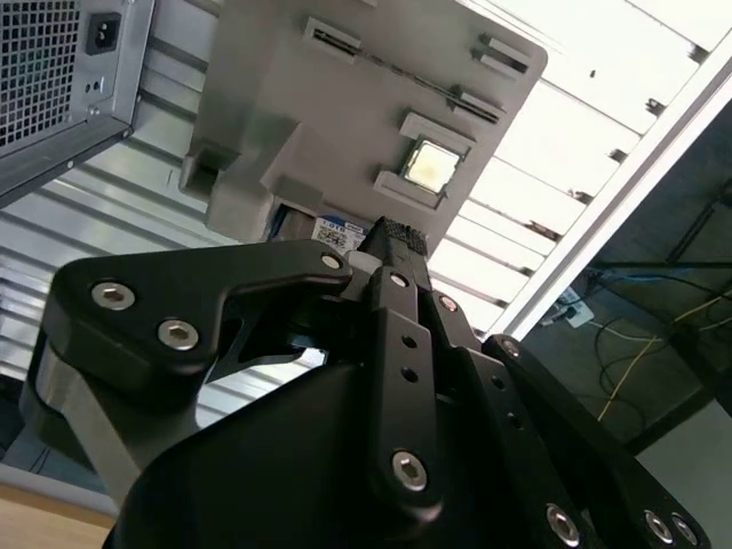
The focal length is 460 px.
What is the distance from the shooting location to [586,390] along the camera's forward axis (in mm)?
1610

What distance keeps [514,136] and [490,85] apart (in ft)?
0.154

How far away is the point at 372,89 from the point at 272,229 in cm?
12.3

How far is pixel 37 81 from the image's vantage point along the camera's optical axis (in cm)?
24.3

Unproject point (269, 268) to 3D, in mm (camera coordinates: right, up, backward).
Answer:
(-21, 1, -102)

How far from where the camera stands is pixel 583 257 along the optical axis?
1.306 feet

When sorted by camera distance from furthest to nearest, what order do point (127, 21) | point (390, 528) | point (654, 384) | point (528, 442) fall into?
point (654, 384) → point (127, 21) → point (528, 442) → point (390, 528)

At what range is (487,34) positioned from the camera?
0.993 feet

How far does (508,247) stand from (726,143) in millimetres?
1126

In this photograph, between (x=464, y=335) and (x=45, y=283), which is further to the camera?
(x=45, y=283)

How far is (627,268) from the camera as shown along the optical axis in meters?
1.257

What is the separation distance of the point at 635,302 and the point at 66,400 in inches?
61.05

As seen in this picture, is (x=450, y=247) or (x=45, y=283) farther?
(x=45, y=283)

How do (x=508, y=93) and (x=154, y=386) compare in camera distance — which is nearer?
(x=154, y=386)

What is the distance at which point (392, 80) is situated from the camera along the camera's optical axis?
321 millimetres

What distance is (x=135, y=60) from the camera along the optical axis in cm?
31.8

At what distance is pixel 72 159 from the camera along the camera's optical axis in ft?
0.925

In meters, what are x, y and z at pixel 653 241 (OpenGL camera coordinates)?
(0.829, 0.084, -1.286)

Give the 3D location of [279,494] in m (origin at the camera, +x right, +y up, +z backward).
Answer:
(-0.012, -0.031, -0.062)

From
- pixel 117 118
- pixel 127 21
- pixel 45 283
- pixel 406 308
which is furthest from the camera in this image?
pixel 45 283

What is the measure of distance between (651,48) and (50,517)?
3.934ft

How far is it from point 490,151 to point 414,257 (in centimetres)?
22.4

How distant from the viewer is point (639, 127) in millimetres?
339
